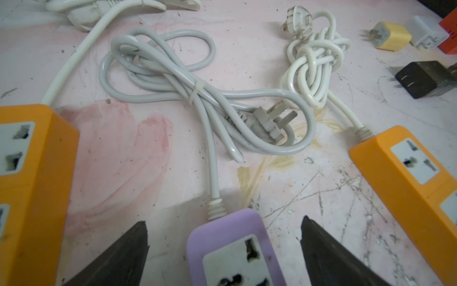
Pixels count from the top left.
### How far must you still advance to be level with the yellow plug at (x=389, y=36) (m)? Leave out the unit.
0.243

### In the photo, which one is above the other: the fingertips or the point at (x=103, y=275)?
the fingertips

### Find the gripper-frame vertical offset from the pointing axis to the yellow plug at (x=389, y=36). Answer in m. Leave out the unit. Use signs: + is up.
0.111

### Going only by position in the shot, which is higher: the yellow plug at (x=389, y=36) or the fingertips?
the yellow plug at (x=389, y=36)

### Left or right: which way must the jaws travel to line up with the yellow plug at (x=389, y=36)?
right

